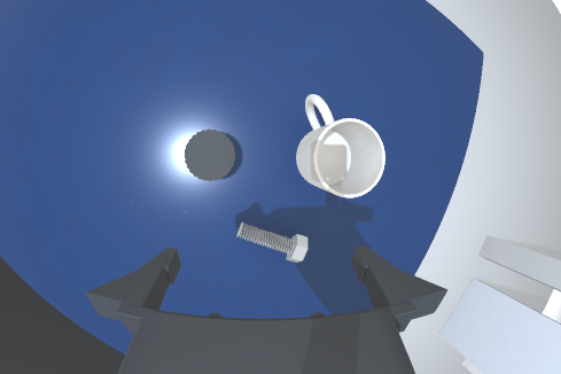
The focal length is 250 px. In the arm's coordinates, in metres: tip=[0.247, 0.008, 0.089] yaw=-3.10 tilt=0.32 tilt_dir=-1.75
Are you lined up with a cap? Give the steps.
Cap: pixel (210, 155)
Going straight down, the gripper lands at: (255, 199)
Offset right in the image ≈ -0.049 m
Offset up in the image ≈ 0.054 m
Image right, in the arm's axes = (cos(yaw), sin(yaw)) = (cos(-3.10), sin(-3.10)) = (-0.999, -0.042)
Image up, in the arm's axes = (-sin(yaw), cos(yaw)) = (0.042, -0.999)
Move = offset right × image right + offset up × image up = -0.049 × (-0.999, -0.042) + 0.054 × (0.042, -0.999) = (0.051, -0.052) m
Target = tip + move = (0.247, 0.008) + (0.051, -0.052) = (0.298, -0.044) m
Length of the move = √(0.051² + (-0.052)²) = 0.073 m
Lined up (within 0.02 m)? 0.073 ≥ 0.02, so no
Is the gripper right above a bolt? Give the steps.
Bolt: pixel (277, 241)
Going straight down, the gripper lands at: (255, 199)
Offset right in the image ≈ 0.024 m
Offset up in the image ≈ -0.048 m
Image right, in the arm's axes = (cos(yaw), sin(yaw)) = (cos(-3.10), sin(-3.10)) = (-0.999, -0.042)
Image up, in the arm's axes = (-sin(yaw), cos(yaw)) = (0.042, -0.999)
Move = offset right × image right + offset up × image up = 0.024 × (-0.999, -0.042) + (-0.048) × (0.042, -0.999) = (-0.026, 0.047) m
Target = tip + move = (0.247, 0.008) + (-0.026, 0.047) = (0.221, 0.055) m
Length of the move = √((-0.026)² + 0.047²) = 0.054 m
Lined up (within 0.02 m)? 0.054 ≥ 0.02, so no
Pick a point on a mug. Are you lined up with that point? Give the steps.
Mug: pixel (340, 153)
Going straight down, the gripper lands at: (255, 199)
Offset right in the image ≈ 0.108 m
Offset up in the image ≈ 0.055 m
Image right, in the arm's axes = (cos(yaw), sin(yaw)) = (cos(-3.10), sin(-3.10)) = (-0.999, -0.042)
Image up, in the arm's axes = (-sin(yaw), cos(yaw)) = (0.042, -0.999)
Move = offset right × image right + offset up × image up = 0.108 × (-0.999, -0.042) + 0.055 × (0.042, -0.999) = (-0.106, -0.059) m
Target = tip + move = (0.247, 0.008) + (-0.106, -0.059) = (0.141, -0.051) m
Length of the move = √((-0.106)² + (-0.059)²) = 0.121 m
Lined up (within 0.02 m)? 0.121 ≥ 0.02, so no
